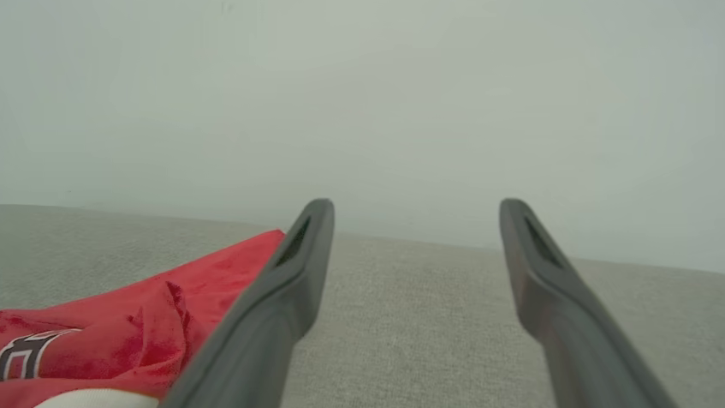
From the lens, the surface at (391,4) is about 55 cm away.
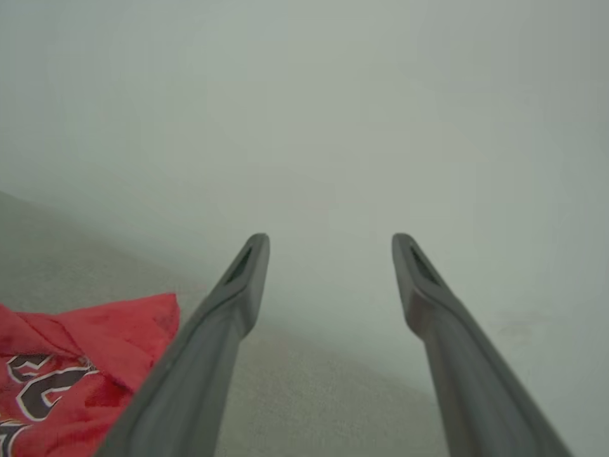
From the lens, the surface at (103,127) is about 68 cm away.
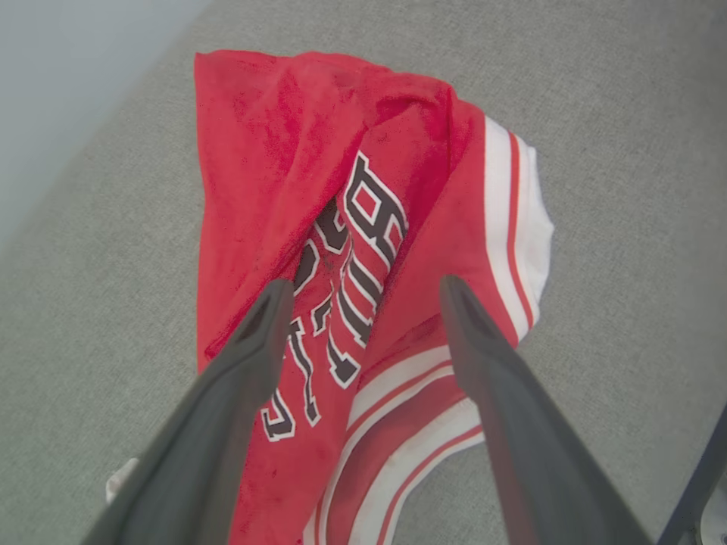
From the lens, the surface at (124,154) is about 32 cm away.
